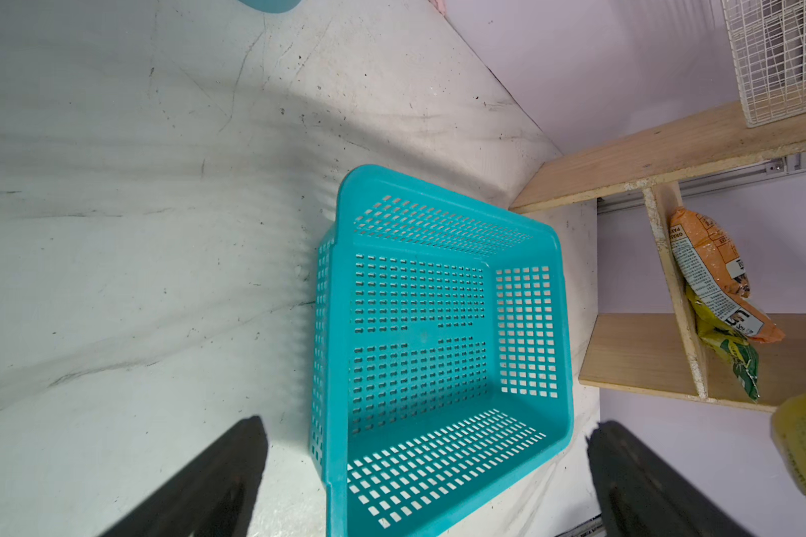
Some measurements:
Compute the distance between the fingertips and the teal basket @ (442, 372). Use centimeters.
34.5
